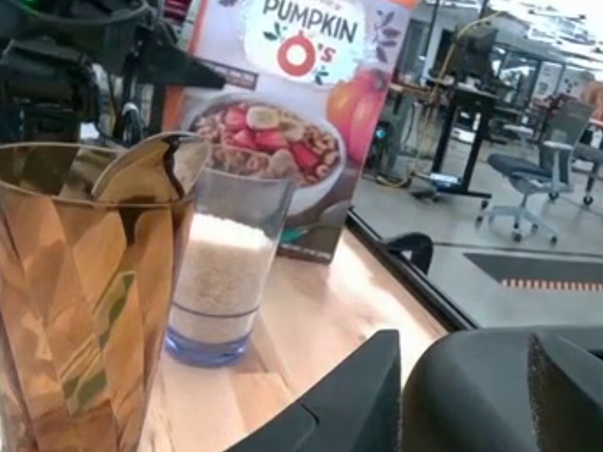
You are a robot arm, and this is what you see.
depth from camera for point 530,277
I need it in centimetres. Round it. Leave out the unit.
370

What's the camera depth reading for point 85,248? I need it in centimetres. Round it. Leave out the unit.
25

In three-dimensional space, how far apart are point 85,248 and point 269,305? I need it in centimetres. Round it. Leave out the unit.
30

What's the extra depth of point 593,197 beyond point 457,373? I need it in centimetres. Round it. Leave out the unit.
530

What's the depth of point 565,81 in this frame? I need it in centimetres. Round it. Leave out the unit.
523

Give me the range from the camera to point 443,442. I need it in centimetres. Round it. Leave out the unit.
15

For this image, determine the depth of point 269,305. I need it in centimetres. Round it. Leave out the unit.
54

